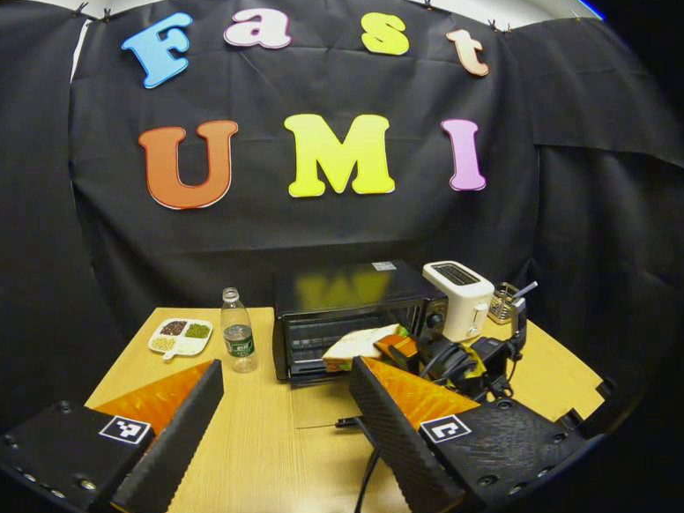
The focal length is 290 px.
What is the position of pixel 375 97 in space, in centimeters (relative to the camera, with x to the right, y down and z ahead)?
(13.4, -57.0, 76.7)

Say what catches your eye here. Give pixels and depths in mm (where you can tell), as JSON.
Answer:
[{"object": "black electric oven", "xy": [357, 308], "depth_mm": 452}, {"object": "white toaster", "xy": [457, 297], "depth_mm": 571}, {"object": "water bottle", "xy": [238, 341]}, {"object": "handle", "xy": [349, 423], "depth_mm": 384}, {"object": "divided dish", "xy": [180, 336], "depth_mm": 566}, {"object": "wire utensil rack", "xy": [505, 301]}]

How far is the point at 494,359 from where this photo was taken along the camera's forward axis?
0.27m

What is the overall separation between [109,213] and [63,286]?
295 millimetres

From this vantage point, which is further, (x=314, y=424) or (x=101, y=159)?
(x=101, y=159)

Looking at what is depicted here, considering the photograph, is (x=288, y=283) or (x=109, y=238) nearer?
(x=288, y=283)

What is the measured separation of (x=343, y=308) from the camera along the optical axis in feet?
1.48

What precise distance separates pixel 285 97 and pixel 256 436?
3.056 ft

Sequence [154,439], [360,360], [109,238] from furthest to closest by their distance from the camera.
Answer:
1. [109,238]
2. [360,360]
3. [154,439]

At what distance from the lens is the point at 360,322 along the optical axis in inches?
25.39

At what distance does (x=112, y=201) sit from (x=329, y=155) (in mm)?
681

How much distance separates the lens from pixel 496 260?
989 millimetres

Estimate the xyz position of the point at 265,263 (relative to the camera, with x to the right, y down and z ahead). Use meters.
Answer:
(-0.227, 0.027, 0.819)

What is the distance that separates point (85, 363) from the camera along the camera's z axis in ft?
1.75

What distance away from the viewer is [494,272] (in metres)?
1.00

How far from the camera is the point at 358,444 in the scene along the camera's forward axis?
1.172 ft

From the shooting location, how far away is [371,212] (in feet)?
2.84

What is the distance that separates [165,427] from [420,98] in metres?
1.05
